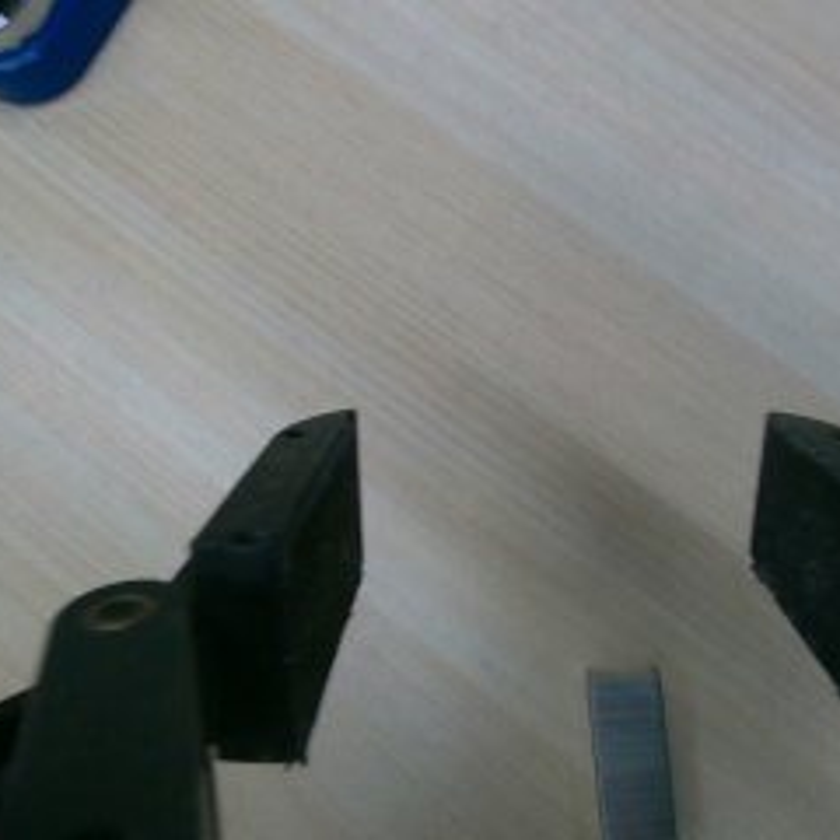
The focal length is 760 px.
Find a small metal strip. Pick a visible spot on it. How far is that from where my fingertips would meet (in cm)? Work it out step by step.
Where the fingertips would meet: pixel (552, 463), depth ≈ 11.2 cm
Small metal strip: pixel (624, 694), depth ≈ 13.3 cm
Ahead = object depth - fingertip depth = 13.3 - 11.2 = 2.1 cm
Right of the fingertips ≈ 1.4 cm
Down from the fingertips ≈ 4.2 cm
Distance = √(ahead² + right² + down²) = √(2.1² + 1.4² + 4.2²) = 4.9 cm
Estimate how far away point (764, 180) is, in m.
0.14
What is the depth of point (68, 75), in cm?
15.0
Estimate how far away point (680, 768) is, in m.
0.14
